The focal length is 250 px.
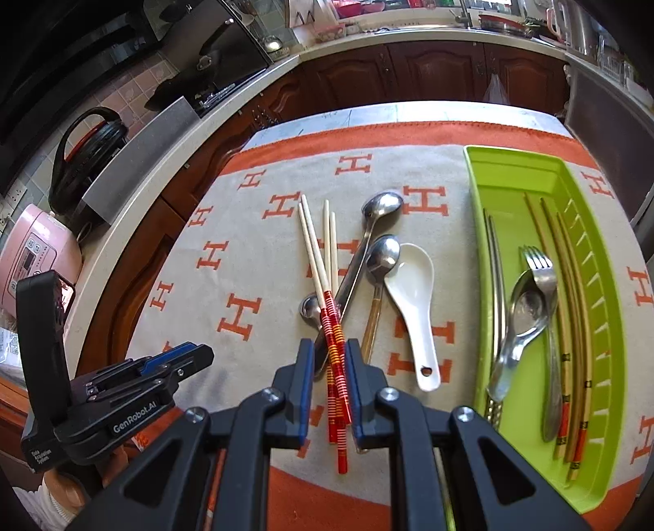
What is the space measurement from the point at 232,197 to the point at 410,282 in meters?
0.314

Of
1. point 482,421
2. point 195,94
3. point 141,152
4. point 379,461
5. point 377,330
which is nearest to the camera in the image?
point 482,421

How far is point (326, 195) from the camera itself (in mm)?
286

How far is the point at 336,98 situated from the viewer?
2.801 ft

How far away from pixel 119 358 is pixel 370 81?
1.171m

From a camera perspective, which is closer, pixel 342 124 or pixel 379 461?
pixel 379 461

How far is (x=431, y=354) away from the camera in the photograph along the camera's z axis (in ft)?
0.460

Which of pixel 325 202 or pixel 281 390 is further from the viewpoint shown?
pixel 325 202

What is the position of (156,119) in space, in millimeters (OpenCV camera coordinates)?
(-380, -359, 369)

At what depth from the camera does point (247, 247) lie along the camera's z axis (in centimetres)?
28.8

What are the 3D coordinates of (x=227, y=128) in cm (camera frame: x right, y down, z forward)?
(-25.7, -39.3, 51.8)

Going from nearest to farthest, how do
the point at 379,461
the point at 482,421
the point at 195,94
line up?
the point at 482,421
the point at 379,461
the point at 195,94

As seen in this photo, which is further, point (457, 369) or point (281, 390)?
point (457, 369)

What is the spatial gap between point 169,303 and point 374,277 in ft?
0.903

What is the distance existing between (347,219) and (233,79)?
911mm

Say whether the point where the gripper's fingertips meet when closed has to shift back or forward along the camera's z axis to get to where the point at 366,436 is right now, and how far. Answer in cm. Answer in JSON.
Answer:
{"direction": "back", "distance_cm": 6.3}

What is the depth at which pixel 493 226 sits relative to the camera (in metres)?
0.187

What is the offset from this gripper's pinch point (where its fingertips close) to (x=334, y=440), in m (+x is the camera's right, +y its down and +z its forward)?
(0.004, 0.076, 0.022)

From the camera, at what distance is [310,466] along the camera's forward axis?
0.487 feet

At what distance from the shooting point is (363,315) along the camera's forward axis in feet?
0.649

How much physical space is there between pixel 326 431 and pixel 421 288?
0.429 ft

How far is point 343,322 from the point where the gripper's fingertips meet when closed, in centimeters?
7.2

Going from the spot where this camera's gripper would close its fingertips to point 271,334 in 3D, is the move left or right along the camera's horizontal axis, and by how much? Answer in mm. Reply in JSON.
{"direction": "left", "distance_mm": 52}

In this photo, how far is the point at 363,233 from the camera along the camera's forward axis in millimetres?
239

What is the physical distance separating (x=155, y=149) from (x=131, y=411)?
54.5cm

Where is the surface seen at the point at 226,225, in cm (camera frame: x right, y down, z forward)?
(-14.4, -8.0, 33.0)

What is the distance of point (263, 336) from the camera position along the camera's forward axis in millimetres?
219
